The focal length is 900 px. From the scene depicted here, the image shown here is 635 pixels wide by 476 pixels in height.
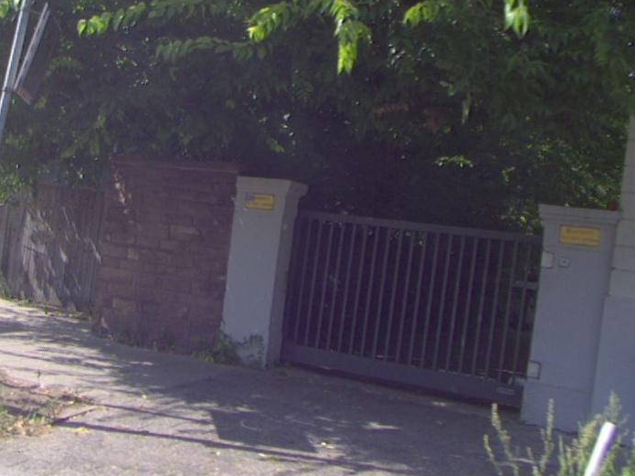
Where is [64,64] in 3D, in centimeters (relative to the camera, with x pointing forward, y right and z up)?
(852, -246, 164)

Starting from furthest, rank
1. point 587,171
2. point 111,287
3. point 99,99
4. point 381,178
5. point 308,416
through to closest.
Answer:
point 587,171 → point 381,178 → point 111,287 → point 99,99 → point 308,416

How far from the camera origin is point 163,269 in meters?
10.5

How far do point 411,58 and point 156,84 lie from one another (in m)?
2.88

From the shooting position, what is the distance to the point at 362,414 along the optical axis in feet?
27.9

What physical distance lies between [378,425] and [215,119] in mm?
3503

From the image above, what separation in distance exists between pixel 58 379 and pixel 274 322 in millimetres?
2785

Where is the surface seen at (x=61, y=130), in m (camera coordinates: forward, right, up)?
(10.17, -2.97, 1.21)

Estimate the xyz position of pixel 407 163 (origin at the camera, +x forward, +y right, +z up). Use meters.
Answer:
(15.21, 1.40, 1.17)

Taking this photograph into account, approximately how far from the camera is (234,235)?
33.4ft

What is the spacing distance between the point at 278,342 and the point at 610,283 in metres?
3.37

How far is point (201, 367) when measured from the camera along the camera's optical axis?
9689mm

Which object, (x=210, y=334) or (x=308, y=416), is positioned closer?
(x=308, y=416)

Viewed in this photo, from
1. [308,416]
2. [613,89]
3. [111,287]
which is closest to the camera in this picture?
[613,89]

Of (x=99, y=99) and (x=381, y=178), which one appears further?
(x=381, y=178)

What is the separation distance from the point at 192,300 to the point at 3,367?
2765mm

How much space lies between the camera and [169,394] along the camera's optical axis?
809cm

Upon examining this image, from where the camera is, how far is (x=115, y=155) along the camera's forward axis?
35.4ft

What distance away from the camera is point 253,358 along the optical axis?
32.8 feet

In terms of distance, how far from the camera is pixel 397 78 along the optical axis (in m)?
7.96

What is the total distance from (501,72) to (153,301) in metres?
5.14

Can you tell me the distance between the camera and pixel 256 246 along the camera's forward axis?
1009 centimetres

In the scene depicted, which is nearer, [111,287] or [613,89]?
[613,89]
